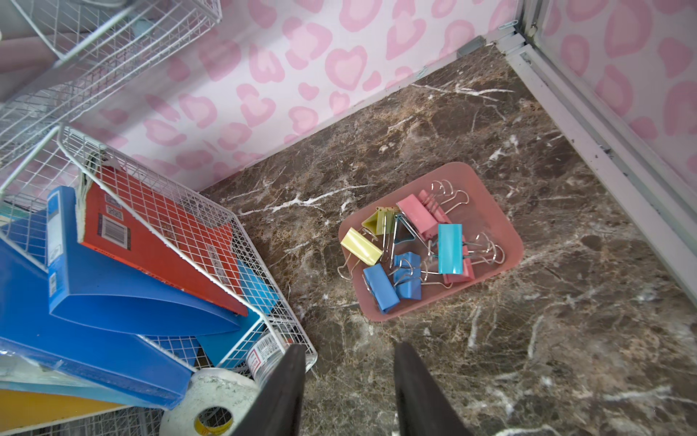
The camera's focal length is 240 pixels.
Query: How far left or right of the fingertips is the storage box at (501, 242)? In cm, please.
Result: That's 17.4 centimetres right.
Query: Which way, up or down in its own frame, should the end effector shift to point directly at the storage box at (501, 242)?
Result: You'd move down.
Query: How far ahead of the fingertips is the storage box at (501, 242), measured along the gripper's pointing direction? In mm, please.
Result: Around 175 millimetres to go.
